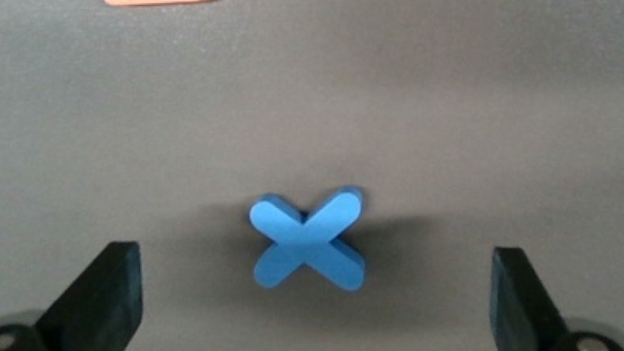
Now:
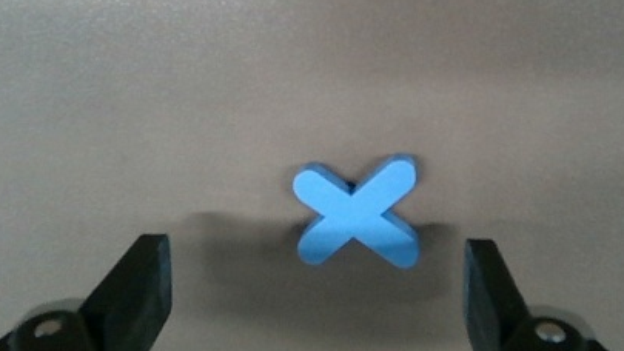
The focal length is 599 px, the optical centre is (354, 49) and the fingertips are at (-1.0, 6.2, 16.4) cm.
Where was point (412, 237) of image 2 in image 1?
[358, 263]
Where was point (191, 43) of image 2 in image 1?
[159, 85]
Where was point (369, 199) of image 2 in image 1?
[318, 228]
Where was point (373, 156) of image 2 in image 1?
[325, 187]
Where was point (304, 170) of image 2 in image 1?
[260, 201]
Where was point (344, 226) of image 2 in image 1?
[295, 252]
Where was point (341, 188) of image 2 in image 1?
[293, 218]
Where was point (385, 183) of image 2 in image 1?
[335, 213]
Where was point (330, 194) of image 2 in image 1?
[283, 224]
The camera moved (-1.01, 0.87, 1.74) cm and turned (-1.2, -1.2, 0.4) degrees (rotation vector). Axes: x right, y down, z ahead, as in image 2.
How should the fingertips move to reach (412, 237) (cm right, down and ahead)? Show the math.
Same point in image 1: (358, 263)
Lens distortion: small
With the camera's turn undone = (358, 263) rotated by (1.2, 1.2, -0.4) degrees = (372, 249)
Disparity in x = 372 - 412 = -40 px
Pixels from centre = 372 - 354 = 18 px
Depth = (focal length × move right - pixels from centre × move ahead) / disparity = (599 × (-1.01) - 18 × 1.74) / (-40) = (-604.99 - 31.32) / (-40) = -636.31 / (-40) = 15.9 cm
Right of the camera = (x - centre x) × depth / focal length = (412 - 354) × 15.9 / 599 = 1.5 cm
Down from the camera = (y - centre y) × depth / focal length = (237 - 49) × 15.9 / 599 = 5.0 cm
From the fingertips = (right, down, depth) - fingertips = (1.5, 5.0, 15.9) - (-1.0, 6.2, 16.4) = (2.5, -1.2, -0.5) cm
Is that point where the fingertips would close? maybe
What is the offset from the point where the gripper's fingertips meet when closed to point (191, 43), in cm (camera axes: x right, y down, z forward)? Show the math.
Same point in image 1: (159, 85)
Lens distortion: small
With the camera's turn undone = (159, 85) rotated by (1.2, 1.2, -0.4) degrees = (173, 74)
Disparity in y = 74 - 43 = 31 px
Pixels from centre = 74 - 49 = 25 px
Depth = (focal length × move down - pixels from centre × move ahead) / disparity = (599 × 0.87 - 25 × 1.74) / 31 = (521.13 - 43.5) / 31 = 477.63 / 31 = 15.4 cm
Right of the camera = (x - centre x) × depth / focal length = (191 - 354) × 15.4 / 599 = -4.2 cm
Down from the camera = (y - centre y) × depth / focal length = (43 - 49) × 15.4 / 599 = -0.2 cm
From the fingertips = (right, down, depth) - fingertips = (-4.2, -0.2, 15.4) - (-1.0, 6.2, 16.4) = (-3.2, -6.4, -1.0) cm
Is that point where the fingertips would close? no
